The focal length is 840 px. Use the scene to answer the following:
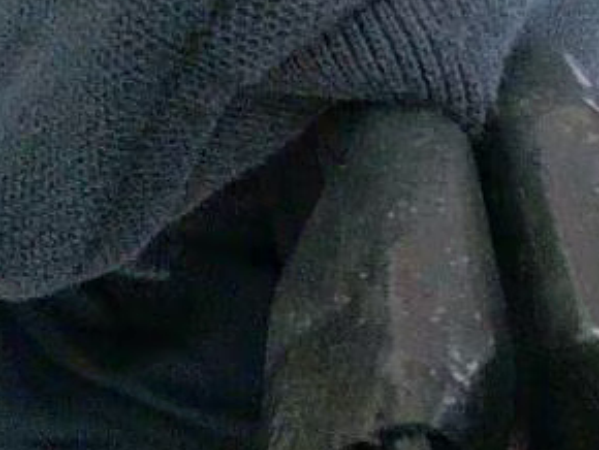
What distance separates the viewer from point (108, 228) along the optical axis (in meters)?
0.08

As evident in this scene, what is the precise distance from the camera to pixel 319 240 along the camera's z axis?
0.219ft

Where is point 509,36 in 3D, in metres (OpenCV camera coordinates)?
(0.020, -0.018, 0.076)

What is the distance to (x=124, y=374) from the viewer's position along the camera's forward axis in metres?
0.13

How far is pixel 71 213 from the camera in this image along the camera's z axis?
82 millimetres

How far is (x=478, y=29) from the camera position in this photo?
0.07 metres

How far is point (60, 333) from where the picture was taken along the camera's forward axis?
0.425 feet

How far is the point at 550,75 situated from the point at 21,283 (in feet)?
0.18

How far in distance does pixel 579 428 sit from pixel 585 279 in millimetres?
10

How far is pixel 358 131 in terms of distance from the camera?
0.244 ft

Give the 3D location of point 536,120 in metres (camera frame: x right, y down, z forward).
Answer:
(0.021, -0.009, 0.071)

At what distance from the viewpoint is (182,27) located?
0.07m

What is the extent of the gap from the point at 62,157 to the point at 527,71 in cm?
4.4

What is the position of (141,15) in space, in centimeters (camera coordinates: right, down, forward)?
(-1.3, -1.8, 7.0)

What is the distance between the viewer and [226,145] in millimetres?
80

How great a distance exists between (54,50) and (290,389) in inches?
1.59

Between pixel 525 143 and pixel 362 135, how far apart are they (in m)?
0.01

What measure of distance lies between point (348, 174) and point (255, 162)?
0.50 inches
